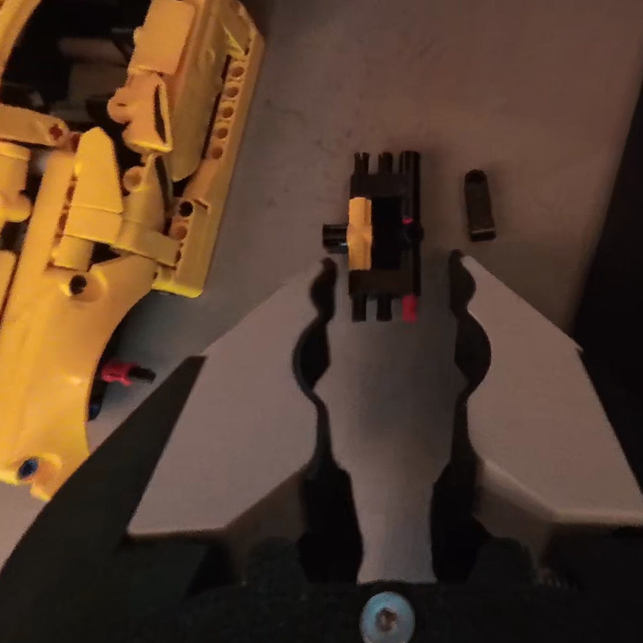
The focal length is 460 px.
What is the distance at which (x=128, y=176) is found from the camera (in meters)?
0.140

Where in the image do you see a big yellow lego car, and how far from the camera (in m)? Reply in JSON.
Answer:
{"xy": [31, 141], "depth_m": 0.133}

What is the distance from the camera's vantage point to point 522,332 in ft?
0.307

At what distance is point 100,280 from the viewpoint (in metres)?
0.137

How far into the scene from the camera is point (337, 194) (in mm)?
165

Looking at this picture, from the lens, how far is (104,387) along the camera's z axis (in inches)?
7.11

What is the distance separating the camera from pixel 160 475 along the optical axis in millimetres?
76

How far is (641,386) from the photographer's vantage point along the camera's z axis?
0.115 m

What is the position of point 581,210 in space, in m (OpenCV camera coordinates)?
(0.088, -0.038, 0.140)

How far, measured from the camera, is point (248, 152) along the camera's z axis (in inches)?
6.94

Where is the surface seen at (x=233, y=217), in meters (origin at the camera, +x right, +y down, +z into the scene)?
(-0.031, -0.039, 0.175)
